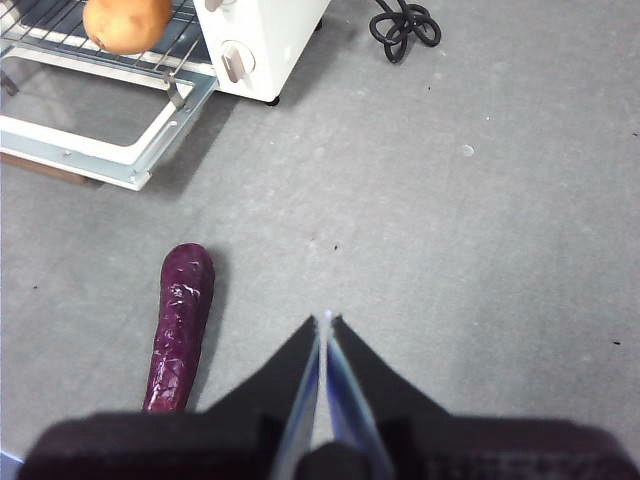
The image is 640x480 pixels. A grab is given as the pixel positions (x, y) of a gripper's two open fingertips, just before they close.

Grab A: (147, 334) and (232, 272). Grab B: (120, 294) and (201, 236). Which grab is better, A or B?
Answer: A

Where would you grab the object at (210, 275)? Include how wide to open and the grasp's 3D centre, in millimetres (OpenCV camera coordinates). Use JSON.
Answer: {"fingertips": [[155, 327], [220, 323]], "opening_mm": 54, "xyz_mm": [-117, 72, 377]}

